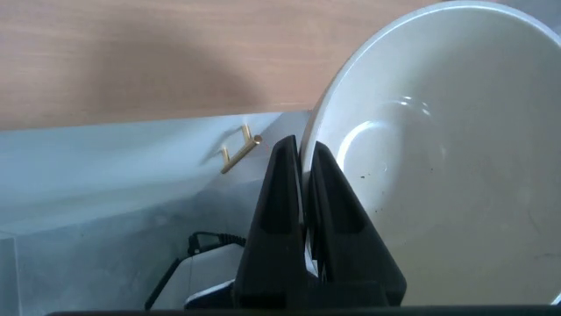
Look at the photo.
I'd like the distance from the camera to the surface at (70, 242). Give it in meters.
0.779
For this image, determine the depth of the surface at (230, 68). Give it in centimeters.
23.0
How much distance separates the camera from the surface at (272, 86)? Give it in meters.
0.247
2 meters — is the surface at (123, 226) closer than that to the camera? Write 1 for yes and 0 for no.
1
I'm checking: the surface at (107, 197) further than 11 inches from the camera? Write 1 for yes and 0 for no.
1
